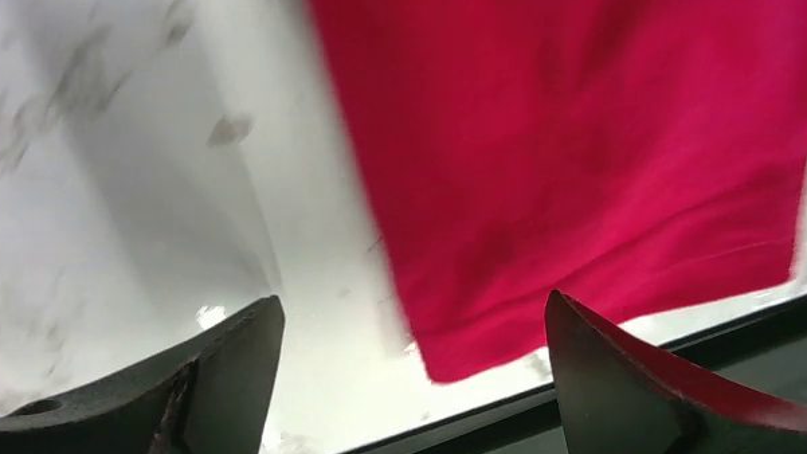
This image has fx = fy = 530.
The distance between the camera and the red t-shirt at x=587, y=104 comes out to 15.2 centimeters.
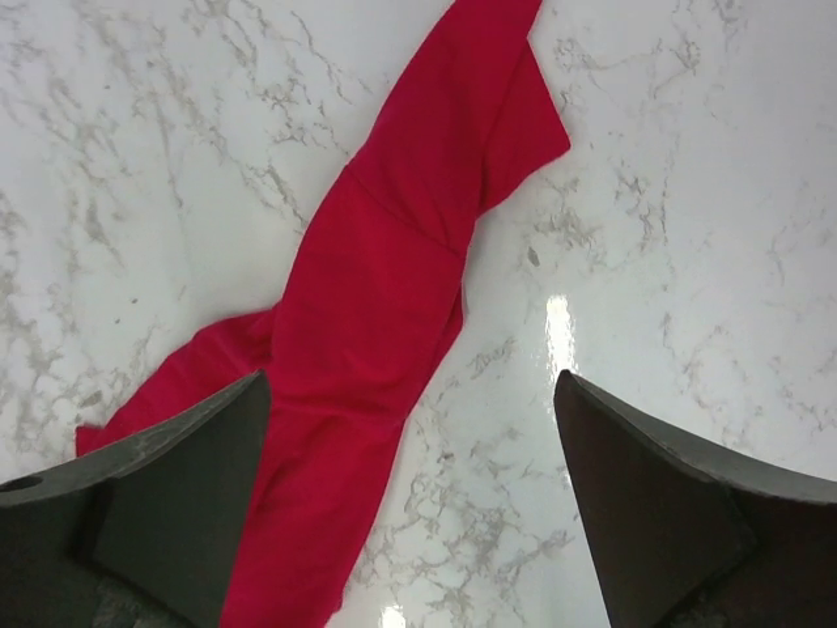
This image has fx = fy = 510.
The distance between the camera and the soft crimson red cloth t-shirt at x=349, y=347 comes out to 32.5 centimeters.
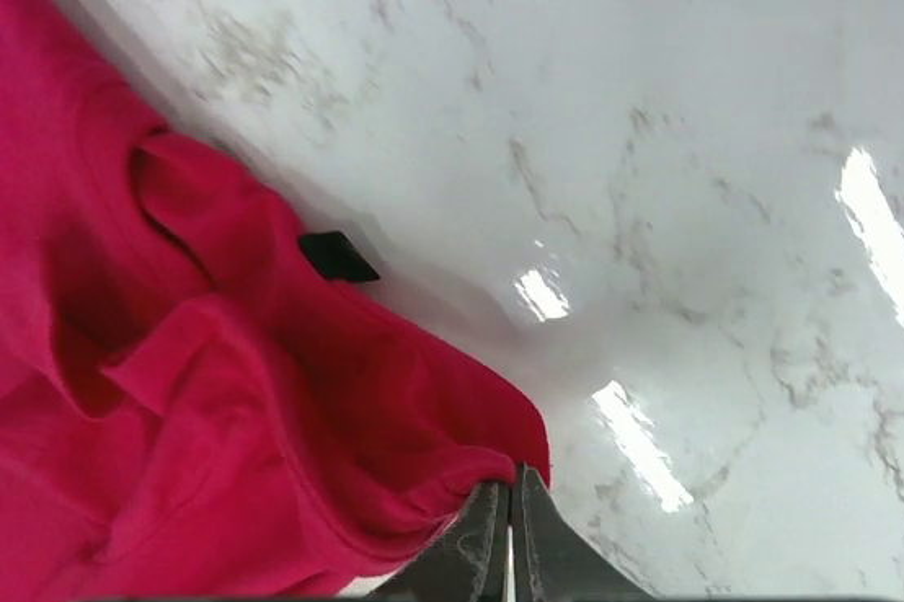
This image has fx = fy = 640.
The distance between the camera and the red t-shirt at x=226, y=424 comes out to 21.9 centimeters.
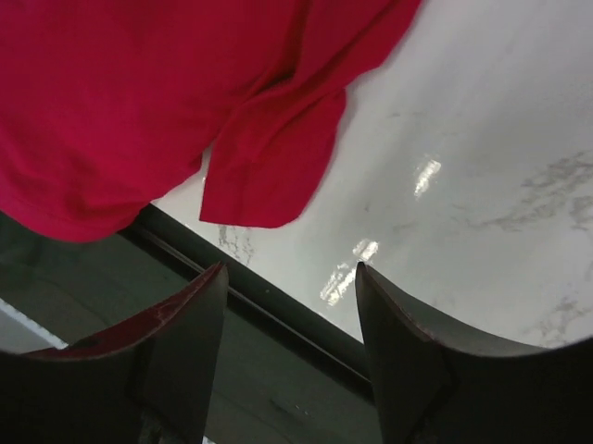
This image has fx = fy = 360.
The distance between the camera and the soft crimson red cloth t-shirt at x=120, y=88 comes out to 17.5 centimeters.
